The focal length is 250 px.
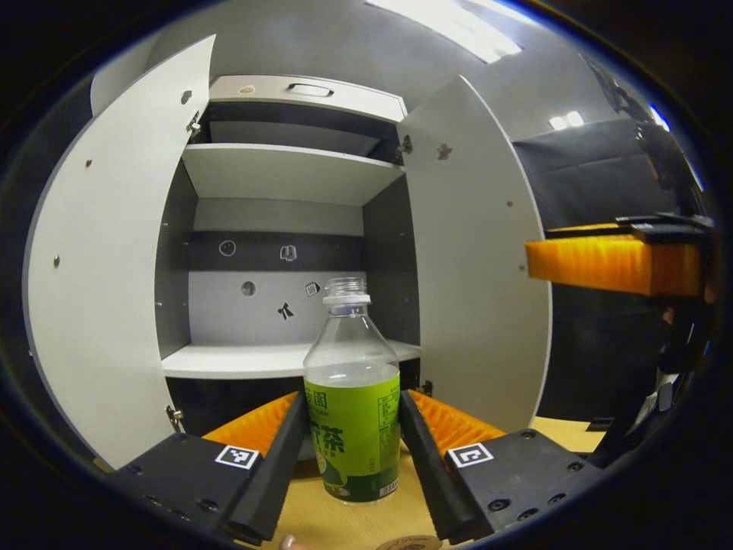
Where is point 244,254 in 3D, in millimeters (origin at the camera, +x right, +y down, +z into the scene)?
(-310, -60, 568)

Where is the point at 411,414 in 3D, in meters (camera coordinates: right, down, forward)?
(0.024, 0.079, 0.103)

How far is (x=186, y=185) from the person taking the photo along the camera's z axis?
0.400m

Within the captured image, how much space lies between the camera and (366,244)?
712mm

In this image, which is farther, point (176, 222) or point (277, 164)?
point (277, 164)

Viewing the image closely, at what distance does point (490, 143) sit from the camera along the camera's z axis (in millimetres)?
288

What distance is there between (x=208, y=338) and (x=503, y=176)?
0.715 meters

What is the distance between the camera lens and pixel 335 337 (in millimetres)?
128

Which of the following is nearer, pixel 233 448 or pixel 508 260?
pixel 233 448

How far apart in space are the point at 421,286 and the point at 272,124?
577 millimetres

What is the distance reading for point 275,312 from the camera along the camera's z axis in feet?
1.928

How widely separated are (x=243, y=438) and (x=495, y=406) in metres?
0.334

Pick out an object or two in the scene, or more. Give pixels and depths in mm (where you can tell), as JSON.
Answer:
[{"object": "round coaster", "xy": [408, 543]}, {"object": "open white cabinet", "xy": [230, 359], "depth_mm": 365}, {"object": "wooden table", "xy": [314, 519]}, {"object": "clear bottle", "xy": [353, 412]}]

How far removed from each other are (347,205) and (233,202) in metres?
0.338

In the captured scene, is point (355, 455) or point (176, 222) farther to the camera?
point (176, 222)

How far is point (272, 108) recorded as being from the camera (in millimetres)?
420

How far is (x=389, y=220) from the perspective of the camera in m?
0.593

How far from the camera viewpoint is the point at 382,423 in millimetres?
108
